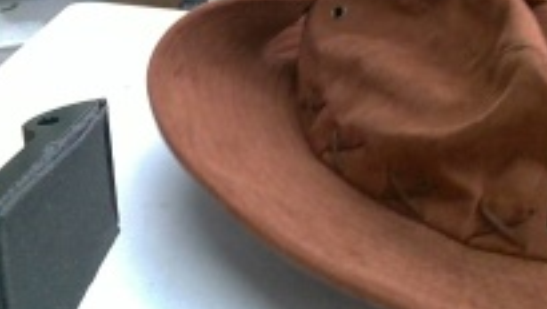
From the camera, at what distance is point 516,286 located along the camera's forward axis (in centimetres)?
20.7

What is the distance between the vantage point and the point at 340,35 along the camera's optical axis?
0.286 metres

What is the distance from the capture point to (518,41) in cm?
20.9

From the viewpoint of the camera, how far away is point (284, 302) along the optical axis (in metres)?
0.219

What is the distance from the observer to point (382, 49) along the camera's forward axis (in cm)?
26.6

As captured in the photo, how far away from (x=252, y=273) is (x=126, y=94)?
0.178 meters

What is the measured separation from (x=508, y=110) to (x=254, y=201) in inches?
3.66

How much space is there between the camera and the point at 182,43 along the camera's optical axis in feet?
0.849

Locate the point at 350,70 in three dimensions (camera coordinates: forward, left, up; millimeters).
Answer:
(268, -36, 39)

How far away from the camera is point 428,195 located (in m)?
0.231

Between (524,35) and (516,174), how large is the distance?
0.052 meters

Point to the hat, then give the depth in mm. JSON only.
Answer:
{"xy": [457, 134], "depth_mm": 209}

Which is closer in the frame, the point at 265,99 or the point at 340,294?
the point at 340,294

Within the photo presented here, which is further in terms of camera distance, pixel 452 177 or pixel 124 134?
pixel 124 134

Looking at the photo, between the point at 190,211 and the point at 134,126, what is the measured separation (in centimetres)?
8.8

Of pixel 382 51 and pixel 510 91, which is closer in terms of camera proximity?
pixel 510 91

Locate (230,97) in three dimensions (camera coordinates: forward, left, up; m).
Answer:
(0.276, 0.020, 0.028)

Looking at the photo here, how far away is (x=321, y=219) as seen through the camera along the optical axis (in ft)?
0.696
